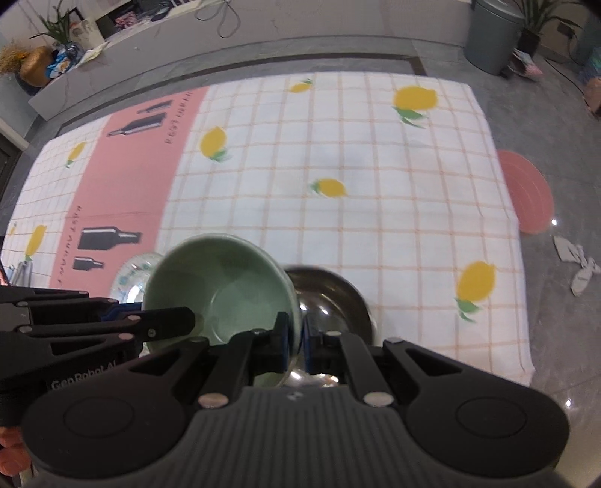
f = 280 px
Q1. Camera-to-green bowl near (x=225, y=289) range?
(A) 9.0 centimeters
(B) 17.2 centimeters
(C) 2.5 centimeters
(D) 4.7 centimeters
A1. B

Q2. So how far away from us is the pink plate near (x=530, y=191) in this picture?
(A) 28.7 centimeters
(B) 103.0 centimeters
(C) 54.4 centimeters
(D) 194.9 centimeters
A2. C

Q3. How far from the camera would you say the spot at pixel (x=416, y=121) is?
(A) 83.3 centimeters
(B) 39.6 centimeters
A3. B

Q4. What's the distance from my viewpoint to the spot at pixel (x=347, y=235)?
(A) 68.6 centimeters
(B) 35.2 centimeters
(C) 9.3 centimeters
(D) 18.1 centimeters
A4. B

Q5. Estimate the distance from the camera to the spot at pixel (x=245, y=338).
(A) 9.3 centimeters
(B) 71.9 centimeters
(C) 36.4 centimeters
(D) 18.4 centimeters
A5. A

